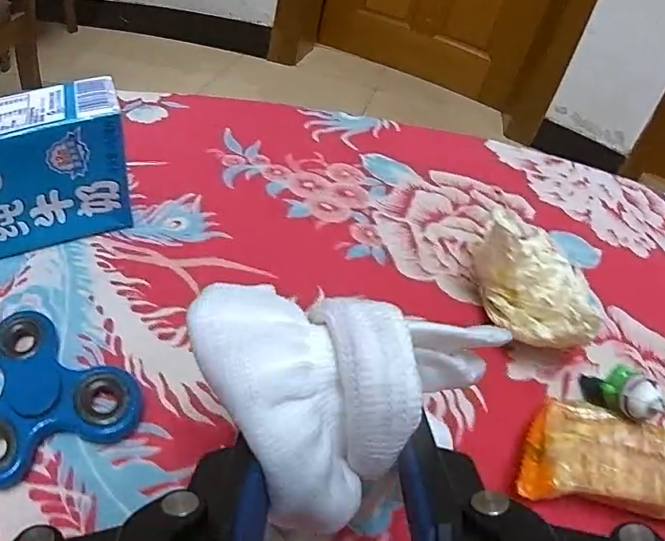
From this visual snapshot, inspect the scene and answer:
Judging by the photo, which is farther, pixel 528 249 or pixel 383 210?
pixel 383 210

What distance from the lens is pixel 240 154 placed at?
27.8 cm

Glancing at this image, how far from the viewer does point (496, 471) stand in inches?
6.75

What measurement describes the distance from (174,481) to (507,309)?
0.510 ft

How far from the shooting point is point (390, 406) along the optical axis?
0.096 meters

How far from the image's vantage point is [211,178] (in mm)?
258

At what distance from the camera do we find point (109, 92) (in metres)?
0.186

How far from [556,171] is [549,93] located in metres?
1.351

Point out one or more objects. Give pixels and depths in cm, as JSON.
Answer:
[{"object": "blue fidget spinner", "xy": [44, 401], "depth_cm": 14.5}, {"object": "blue-and-white milk carton", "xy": [17, 173], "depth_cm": 17.0}, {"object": "white sock", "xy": [316, 397], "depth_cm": 9.6}]

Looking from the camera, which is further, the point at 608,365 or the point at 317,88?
the point at 317,88

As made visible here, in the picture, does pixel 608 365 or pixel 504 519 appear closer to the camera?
pixel 504 519

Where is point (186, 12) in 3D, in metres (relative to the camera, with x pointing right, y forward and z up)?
(-0.548, 1.585, 0.964)

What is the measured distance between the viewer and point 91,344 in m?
0.175

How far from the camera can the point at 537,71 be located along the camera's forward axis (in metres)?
1.442

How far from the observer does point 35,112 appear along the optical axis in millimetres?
169

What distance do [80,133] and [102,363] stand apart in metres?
0.092

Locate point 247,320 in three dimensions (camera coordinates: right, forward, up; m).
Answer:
(-0.018, 0.102, -0.011)

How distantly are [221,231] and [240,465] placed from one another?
0.516 ft
